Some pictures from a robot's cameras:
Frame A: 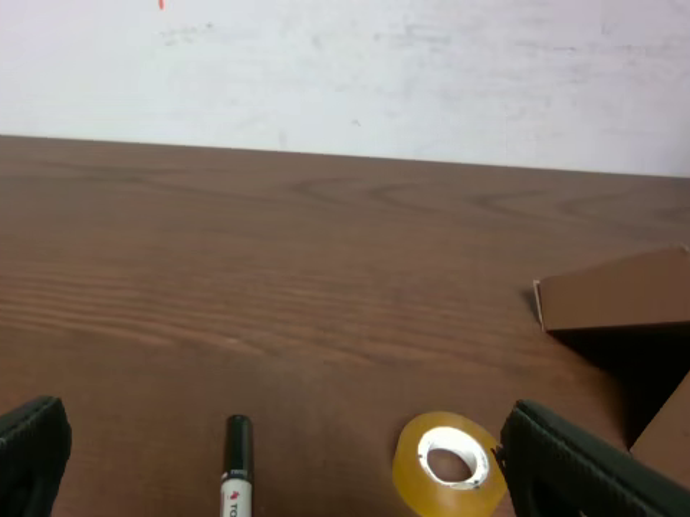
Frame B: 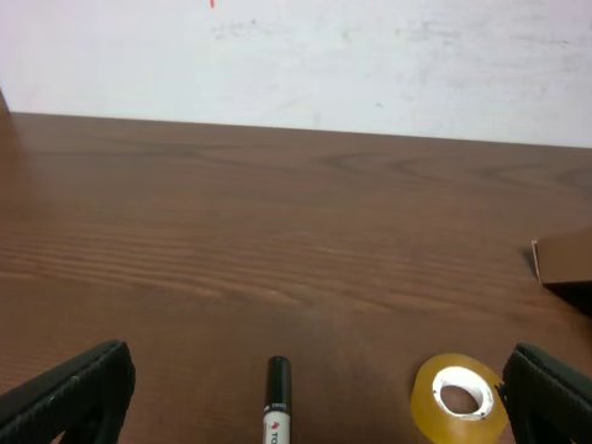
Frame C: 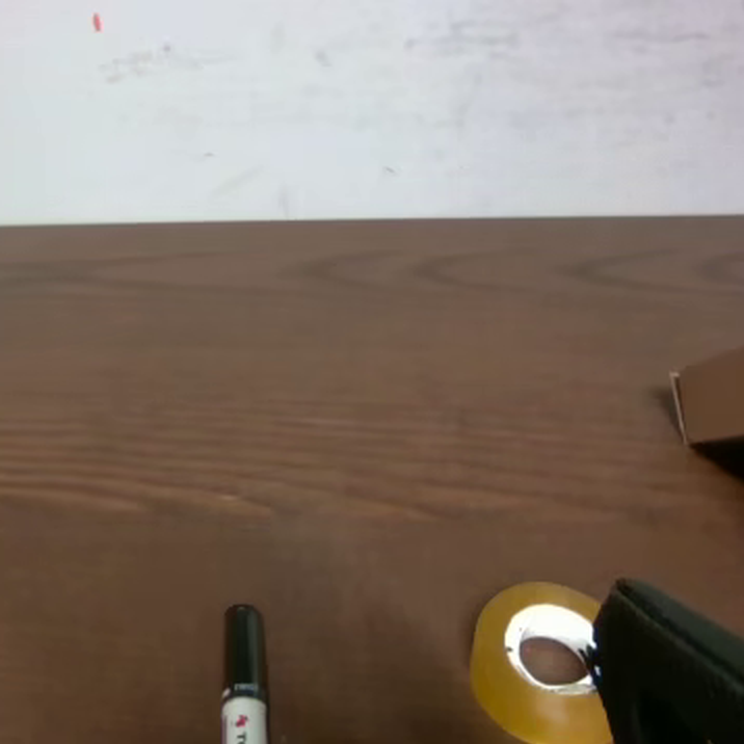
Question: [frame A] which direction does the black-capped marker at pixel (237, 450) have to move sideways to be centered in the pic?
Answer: right

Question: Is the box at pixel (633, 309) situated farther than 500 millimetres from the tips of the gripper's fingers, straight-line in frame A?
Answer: no

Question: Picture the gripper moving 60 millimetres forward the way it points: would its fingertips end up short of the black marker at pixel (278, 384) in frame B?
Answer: yes

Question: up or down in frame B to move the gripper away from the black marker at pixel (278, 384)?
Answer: up

